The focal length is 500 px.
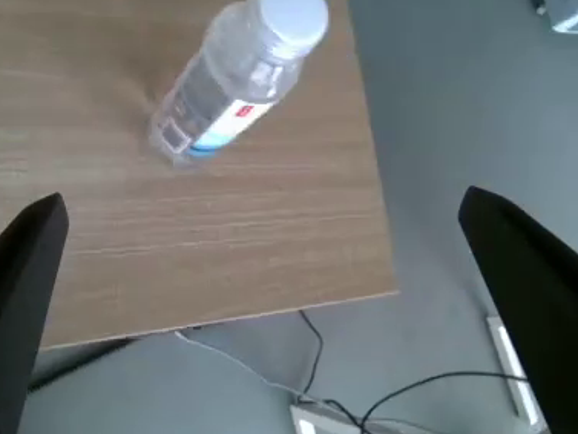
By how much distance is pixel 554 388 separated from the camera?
97mm

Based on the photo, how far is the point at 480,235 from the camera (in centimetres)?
12.4

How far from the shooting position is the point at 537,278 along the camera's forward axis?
4.03 inches

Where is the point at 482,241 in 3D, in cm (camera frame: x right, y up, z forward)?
(4.4, -0.6, 12.3)

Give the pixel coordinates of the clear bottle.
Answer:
[239,65]

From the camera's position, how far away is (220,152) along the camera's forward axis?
406 mm

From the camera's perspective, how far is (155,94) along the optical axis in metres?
0.399

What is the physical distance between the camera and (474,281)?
1.510 m

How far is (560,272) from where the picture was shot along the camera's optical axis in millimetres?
98

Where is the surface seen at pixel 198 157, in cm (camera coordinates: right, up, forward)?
(-7.1, 4.6, 38.7)

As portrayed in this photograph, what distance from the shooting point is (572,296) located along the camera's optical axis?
0.093m
